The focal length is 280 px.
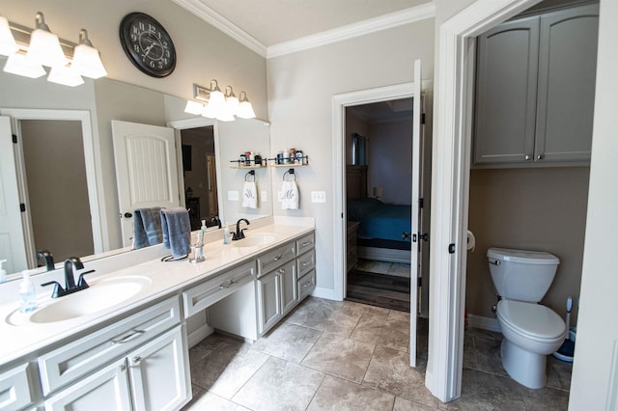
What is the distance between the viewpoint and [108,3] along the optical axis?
1629 millimetres

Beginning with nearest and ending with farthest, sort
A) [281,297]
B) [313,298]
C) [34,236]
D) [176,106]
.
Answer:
1. [34,236]
2. [176,106]
3. [281,297]
4. [313,298]

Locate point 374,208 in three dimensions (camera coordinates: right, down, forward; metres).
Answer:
(1.07, 0.06, 4.58)

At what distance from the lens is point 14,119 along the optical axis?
133 centimetres

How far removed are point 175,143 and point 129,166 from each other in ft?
1.31

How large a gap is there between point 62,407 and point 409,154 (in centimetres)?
564

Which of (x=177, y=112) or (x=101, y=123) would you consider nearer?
(x=101, y=123)

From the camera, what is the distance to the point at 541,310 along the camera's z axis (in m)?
1.90

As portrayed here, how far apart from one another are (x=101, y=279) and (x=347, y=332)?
6.01 ft

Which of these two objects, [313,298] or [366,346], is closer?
[366,346]

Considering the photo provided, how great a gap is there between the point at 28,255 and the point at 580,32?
3.38m

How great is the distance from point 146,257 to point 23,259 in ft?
1.90

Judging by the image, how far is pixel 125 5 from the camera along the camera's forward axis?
1704mm

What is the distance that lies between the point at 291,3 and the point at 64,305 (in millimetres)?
2414

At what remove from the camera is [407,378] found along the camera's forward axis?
1833 mm

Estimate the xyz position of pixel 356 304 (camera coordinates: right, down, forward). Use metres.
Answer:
(0.50, 1.03, 2.88)

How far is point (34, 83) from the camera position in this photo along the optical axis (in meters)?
1.37

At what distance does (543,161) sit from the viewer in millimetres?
1891

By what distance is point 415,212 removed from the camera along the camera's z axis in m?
1.80

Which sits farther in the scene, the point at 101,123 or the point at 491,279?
the point at 491,279

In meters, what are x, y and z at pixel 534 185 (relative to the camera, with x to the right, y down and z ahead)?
(1.71, -0.15, 2.11)

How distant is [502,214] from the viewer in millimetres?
2223

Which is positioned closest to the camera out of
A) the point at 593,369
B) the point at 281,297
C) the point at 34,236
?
the point at 593,369
